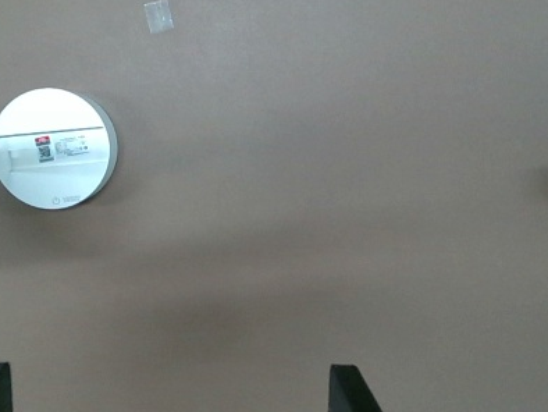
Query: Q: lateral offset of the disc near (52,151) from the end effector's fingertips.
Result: 14.1 centimetres left
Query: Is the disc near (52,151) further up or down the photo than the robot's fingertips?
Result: Up
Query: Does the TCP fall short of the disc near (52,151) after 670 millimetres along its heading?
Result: No
